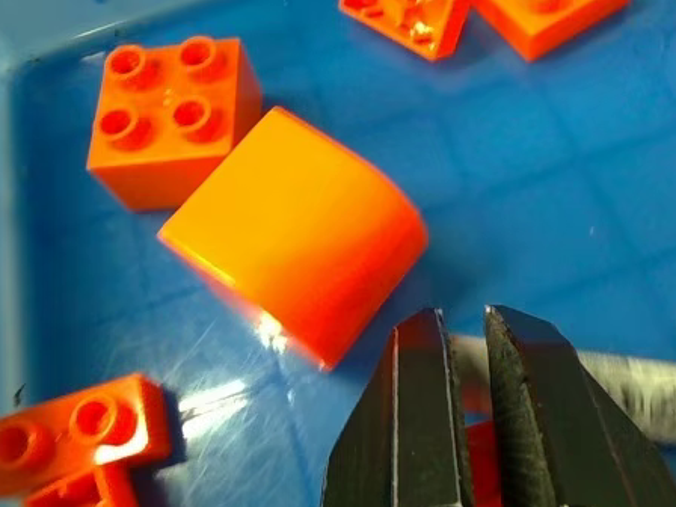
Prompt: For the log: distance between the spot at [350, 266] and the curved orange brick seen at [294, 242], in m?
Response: I get 0.011 meters.

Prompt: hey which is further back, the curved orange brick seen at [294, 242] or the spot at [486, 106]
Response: The farther one is the spot at [486, 106].

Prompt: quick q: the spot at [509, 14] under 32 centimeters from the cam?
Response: yes

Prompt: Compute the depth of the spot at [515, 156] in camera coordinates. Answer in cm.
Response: About 13.5 centimeters from the camera.

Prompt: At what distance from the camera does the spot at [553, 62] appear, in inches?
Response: Somewhere near 5.7 inches.

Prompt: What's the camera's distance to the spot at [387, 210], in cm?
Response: 10.9 centimeters.

